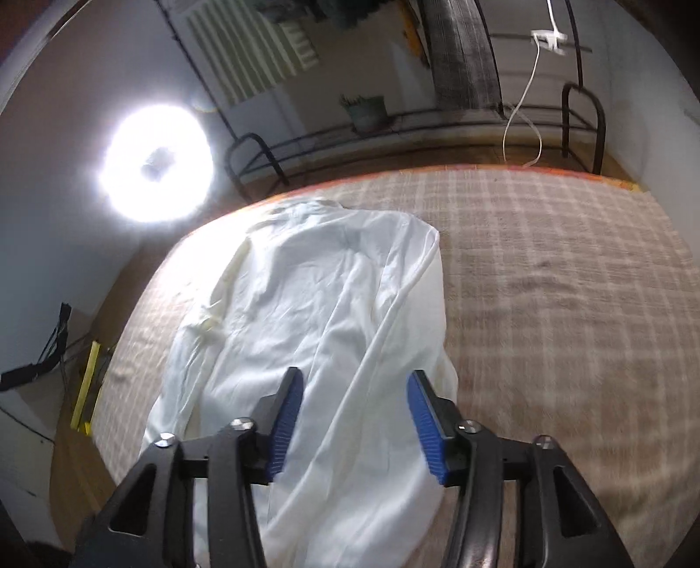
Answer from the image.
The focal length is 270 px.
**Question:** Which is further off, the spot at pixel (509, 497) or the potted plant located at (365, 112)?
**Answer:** The potted plant located at (365, 112)

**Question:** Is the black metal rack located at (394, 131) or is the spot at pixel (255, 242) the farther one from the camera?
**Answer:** The black metal rack located at (394, 131)

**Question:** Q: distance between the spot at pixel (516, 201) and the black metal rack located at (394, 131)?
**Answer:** 717 mm

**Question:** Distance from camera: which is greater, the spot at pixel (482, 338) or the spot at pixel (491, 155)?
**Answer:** The spot at pixel (491, 155)

